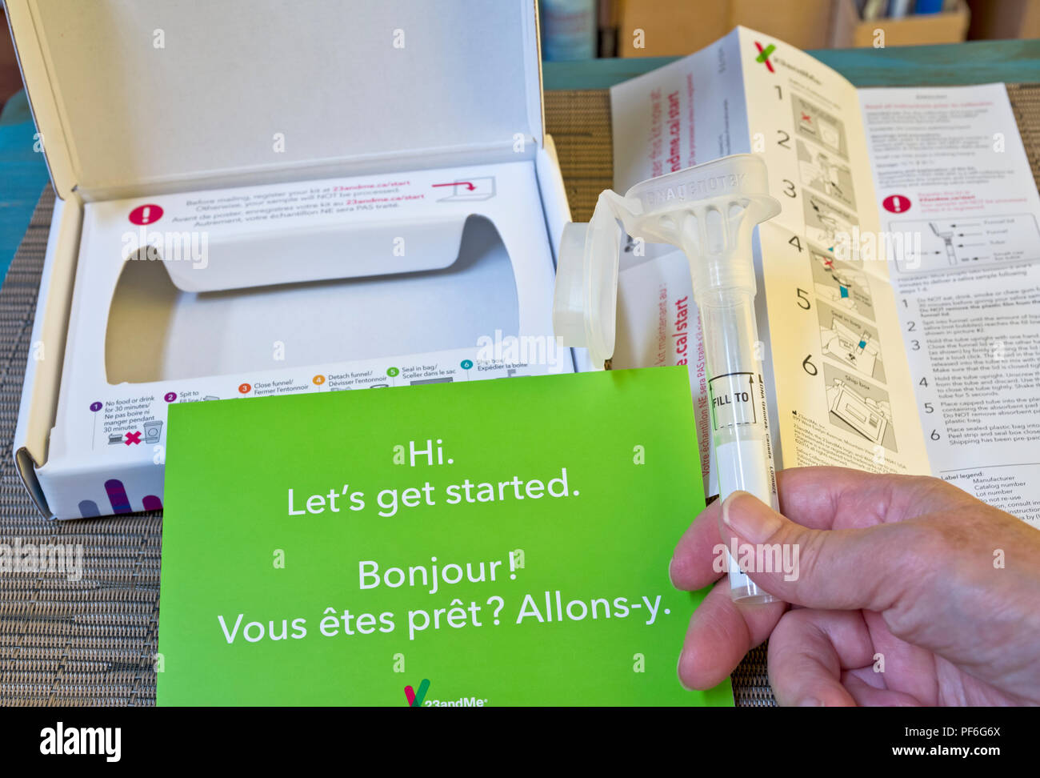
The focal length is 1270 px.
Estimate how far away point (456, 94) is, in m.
0.460
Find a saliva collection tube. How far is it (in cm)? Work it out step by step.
Position in the image: (718, 298)
Endpoints: (650, 179), (775, 600)
Size in the image = sqrt((775 - 650)**2 + (600 - 179)**2) = 439 px
Real size ~ 13.3 cm
Depth = focal length * real size / size in the image = 1270 * 13.3 / 439 = 38.5 cm
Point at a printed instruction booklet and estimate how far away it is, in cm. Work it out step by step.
Position in the image: (432, 546)
Endpoints: (166, 563), (690, 521)
Size in the image = sqrt((690 - 166)**2 + (563 - 521)**2) = 526 px
Real size ~ 15.8 cm
Depth = focal length * real size / size in the image = 1270 * 15.8 / 526 = 38.1 cm
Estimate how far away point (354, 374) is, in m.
0.411
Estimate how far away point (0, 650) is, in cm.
38.9
